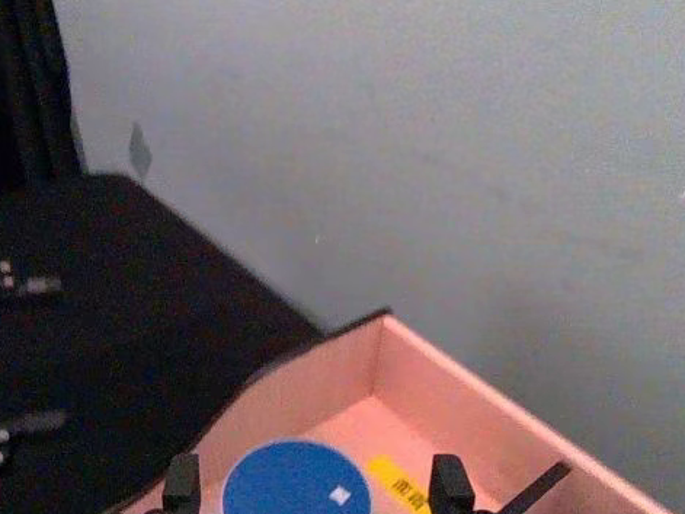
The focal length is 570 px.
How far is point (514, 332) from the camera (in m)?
0.344
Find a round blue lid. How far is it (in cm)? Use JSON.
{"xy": [294, 504], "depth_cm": 20.2}
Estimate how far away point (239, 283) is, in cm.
56.4
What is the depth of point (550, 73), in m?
0.271
